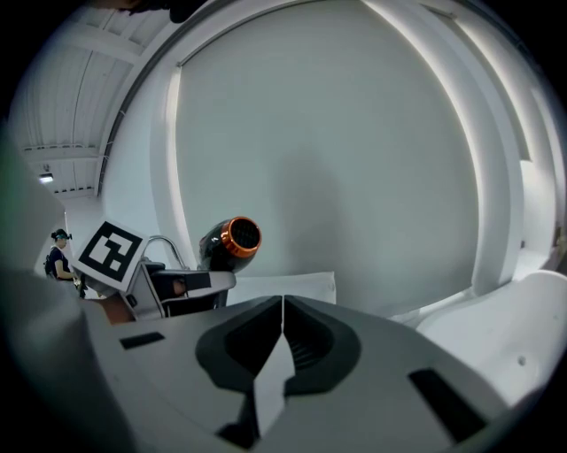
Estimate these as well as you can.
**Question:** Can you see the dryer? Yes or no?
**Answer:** yes

